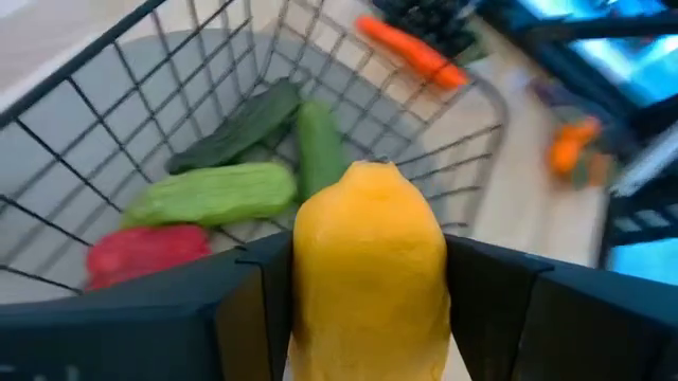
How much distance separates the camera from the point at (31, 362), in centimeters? Approx. 3.6 centimeters
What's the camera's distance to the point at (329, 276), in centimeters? Approx. 8.7 centimeters
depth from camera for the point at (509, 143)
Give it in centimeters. Approx. 43.4 centimeters
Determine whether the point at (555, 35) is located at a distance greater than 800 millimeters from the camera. Nope
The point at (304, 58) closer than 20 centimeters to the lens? Nope
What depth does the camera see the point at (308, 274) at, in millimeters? Approx. 89 millimeters
